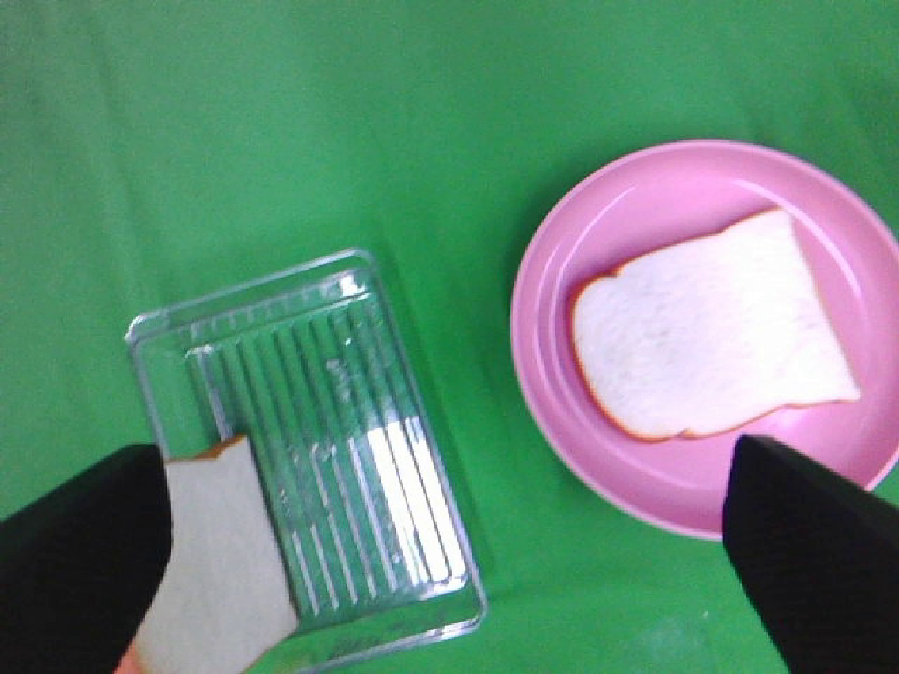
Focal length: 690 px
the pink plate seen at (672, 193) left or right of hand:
right
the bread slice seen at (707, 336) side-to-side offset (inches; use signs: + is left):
-5.5
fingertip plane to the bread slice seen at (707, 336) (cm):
23.3
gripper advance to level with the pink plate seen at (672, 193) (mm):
286
